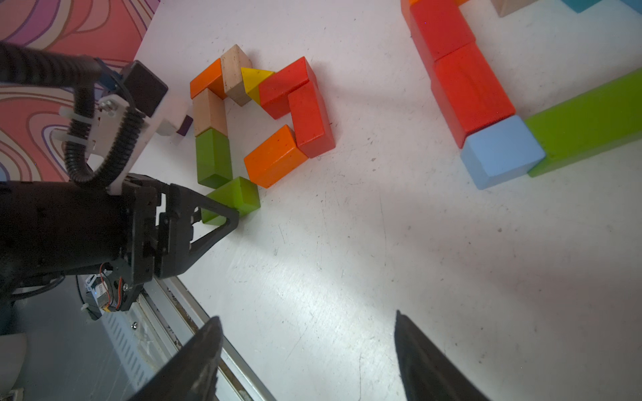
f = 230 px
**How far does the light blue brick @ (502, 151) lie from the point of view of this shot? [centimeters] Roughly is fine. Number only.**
14

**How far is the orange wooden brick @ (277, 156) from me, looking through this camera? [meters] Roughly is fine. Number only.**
0.23

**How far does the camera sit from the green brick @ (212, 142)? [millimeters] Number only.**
276

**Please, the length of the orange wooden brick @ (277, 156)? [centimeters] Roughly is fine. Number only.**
6

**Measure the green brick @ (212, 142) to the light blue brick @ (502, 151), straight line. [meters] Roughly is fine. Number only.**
0.28

